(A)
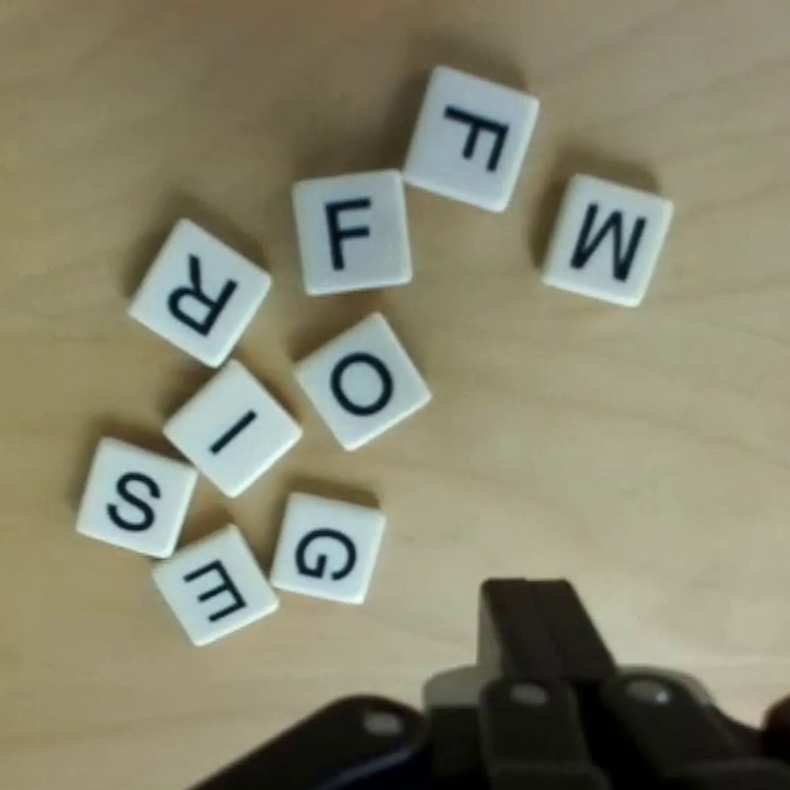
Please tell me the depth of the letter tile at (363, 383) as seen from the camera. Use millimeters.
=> Approximately 188 millimeters
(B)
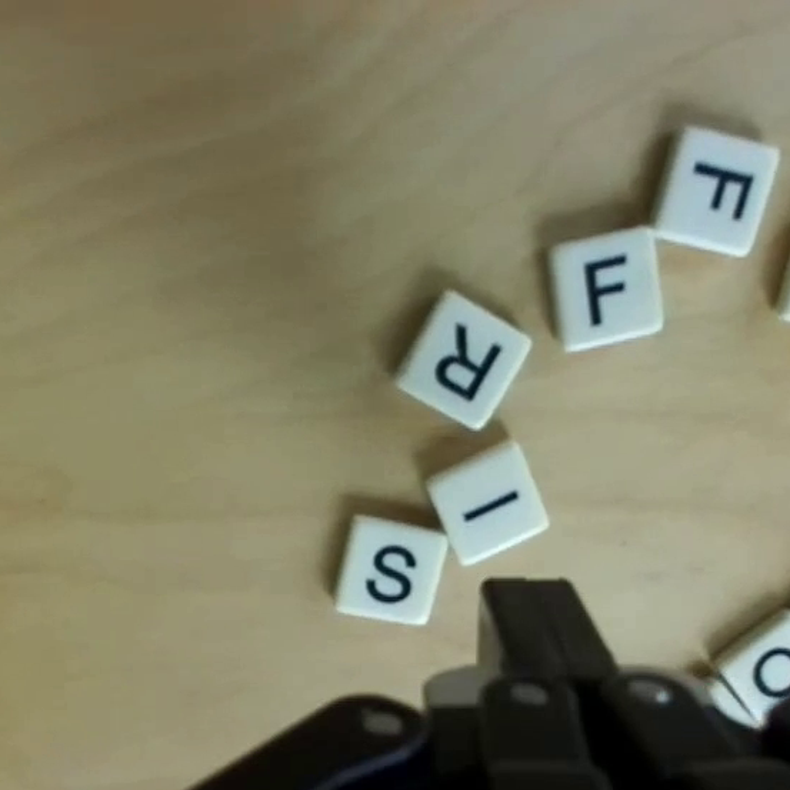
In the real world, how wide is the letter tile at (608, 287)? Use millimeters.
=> Approximately 19 millimeters
